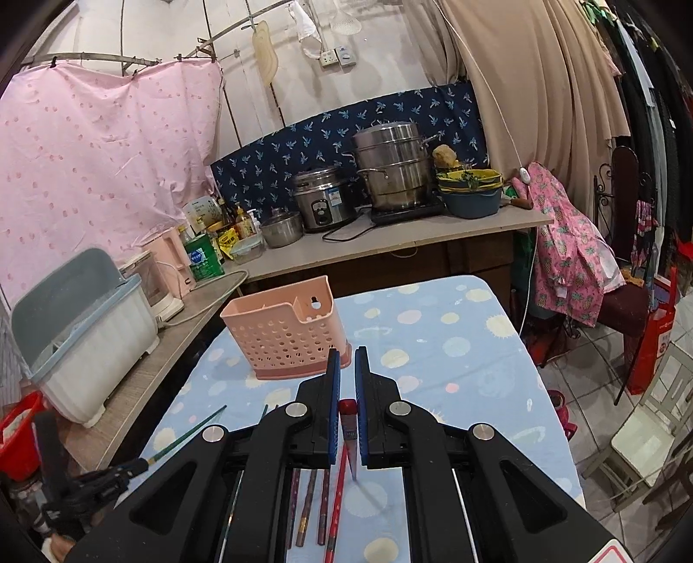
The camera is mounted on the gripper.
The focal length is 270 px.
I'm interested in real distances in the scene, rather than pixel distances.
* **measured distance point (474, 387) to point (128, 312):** 70.0 centimetres
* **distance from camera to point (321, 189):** 102.5 centimetres
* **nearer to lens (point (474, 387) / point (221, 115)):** point (474, 387)
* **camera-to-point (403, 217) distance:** 95.2 centimetres
